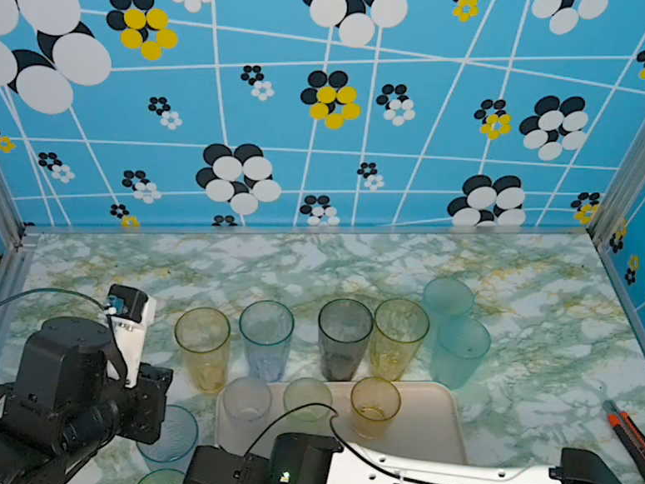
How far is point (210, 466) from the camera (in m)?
0.577
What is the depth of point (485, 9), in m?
0.930
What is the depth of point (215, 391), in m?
0.999
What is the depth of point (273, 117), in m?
1.083
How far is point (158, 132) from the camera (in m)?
1.103
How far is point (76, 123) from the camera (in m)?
1.089
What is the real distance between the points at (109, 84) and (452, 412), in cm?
77.9
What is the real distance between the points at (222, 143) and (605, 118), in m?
0.677
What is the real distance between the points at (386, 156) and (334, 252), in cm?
20.6
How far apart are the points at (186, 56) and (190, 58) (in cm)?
1.2
